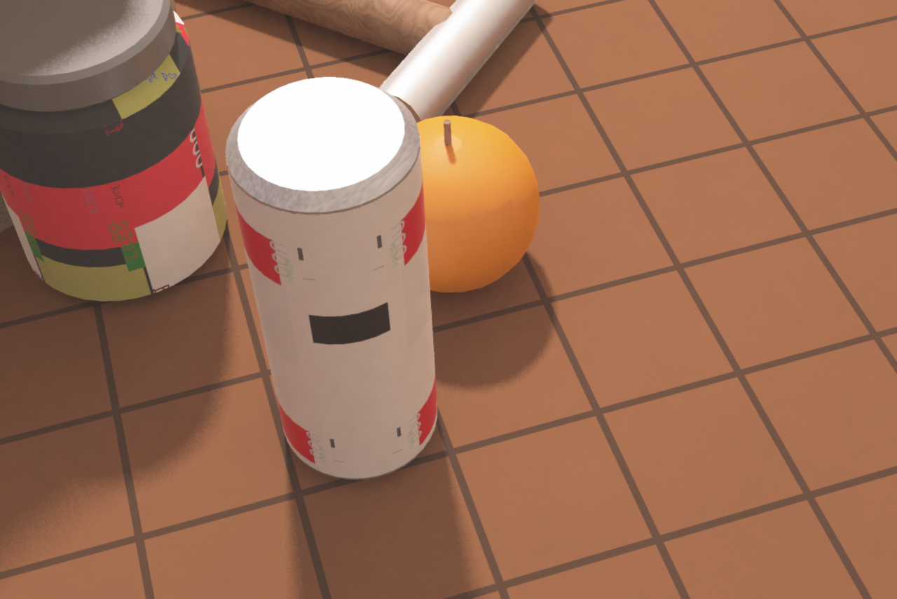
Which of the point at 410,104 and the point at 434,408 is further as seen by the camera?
the point at 410,104

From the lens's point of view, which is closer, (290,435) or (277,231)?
(277,231)

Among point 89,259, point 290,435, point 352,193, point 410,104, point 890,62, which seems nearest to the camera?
point 352,193

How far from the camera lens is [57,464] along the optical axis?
1.509 feet

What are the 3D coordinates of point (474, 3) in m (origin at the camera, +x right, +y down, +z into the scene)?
(0.011, -0.126, 0.575)

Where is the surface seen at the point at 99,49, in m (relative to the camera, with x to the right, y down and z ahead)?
(-0.111, -0.080, 0.432)

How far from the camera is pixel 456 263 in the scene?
470 mm

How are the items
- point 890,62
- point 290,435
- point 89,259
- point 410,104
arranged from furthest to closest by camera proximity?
point 890,62 > point 410,104 > point 89,259 > point 290,435

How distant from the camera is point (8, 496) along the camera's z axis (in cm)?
45.2

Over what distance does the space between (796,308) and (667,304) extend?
47mm

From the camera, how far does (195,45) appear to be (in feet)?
1.98

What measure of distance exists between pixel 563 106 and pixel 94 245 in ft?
0.68

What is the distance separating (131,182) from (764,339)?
0.751ft

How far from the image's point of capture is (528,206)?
1.560ft

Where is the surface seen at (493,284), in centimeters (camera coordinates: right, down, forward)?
(1.7, -0.6, 50.7)

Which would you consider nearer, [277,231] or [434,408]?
[277,231]

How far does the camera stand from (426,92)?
21.41 inches

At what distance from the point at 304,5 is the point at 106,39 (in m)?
0.17

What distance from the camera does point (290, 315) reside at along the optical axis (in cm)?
38.8

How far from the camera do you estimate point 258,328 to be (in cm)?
49.6

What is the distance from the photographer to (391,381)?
16.28 inches

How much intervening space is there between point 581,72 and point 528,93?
0.03m

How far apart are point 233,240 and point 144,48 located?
0.11 meters
